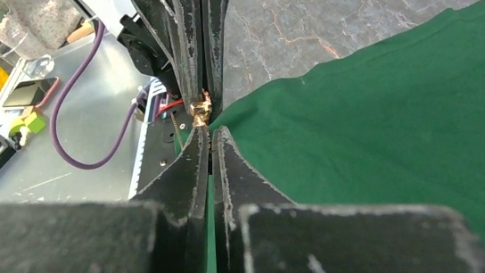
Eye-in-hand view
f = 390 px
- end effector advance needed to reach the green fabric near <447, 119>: 5 in
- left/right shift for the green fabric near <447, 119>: right: 9 in
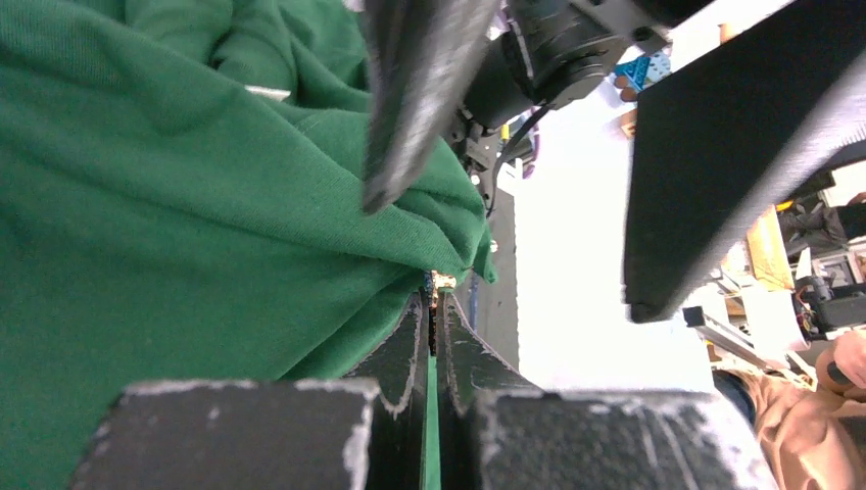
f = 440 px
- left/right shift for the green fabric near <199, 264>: left: 3 in
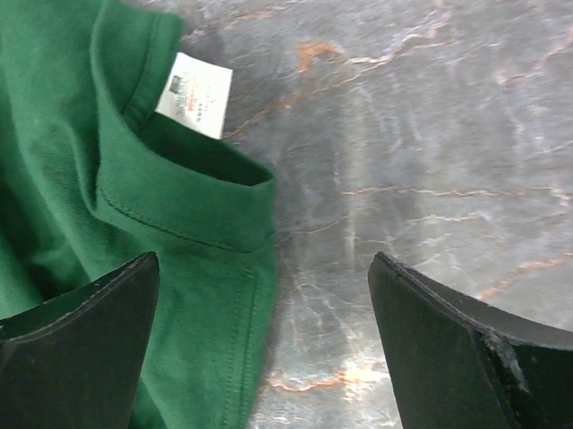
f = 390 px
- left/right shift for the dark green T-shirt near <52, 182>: left: 3 in
